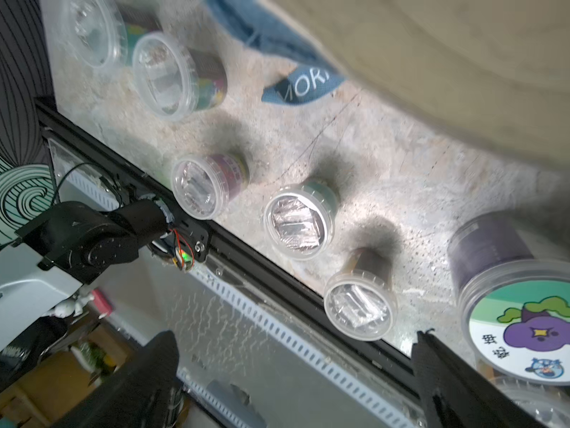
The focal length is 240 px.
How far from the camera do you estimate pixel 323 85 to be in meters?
0.222

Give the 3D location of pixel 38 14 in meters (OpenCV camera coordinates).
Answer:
(-0.396, -0.298, 0.397)

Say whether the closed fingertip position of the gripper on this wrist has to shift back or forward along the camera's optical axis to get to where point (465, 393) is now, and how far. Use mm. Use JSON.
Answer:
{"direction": "back", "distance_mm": 30}

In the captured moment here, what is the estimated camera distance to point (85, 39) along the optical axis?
0.248 metres

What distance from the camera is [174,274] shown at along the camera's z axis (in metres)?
0.451

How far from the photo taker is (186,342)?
535mm

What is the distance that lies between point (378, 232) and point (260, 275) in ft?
0.587

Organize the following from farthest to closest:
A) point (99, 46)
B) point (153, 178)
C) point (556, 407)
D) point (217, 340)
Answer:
point (217, 340) → point (153, 178) → point (99, 46) → point (556, 407)

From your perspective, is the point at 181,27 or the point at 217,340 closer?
the point at 181,27

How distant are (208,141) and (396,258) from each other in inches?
10.12

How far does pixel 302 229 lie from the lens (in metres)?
0.226

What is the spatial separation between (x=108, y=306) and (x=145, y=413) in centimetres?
71.5

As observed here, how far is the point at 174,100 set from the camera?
0.752 ft

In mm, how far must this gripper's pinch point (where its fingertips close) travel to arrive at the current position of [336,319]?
160

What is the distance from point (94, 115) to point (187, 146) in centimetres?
18.9

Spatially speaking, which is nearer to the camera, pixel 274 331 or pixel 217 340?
pixel 274 331

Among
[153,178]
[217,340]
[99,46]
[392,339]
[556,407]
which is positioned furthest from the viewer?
[217,340]

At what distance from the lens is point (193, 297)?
1.488 ft

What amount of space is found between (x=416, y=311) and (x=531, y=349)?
0.114m

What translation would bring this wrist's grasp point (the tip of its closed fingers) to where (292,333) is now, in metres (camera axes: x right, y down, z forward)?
(0.009, 0.120, 0.272)

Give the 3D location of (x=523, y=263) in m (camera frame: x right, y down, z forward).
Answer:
(0.152, 0.029, 0.147)

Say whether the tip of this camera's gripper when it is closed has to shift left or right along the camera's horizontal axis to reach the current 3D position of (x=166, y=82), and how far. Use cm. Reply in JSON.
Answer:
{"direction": "left", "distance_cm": 11.4}

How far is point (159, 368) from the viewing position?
89 mm

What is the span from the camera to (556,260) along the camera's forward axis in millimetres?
142

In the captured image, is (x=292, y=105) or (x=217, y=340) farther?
(x=217, y=340)

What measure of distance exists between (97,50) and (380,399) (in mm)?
521

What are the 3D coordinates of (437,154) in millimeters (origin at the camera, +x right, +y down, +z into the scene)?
(132, -48, 203)
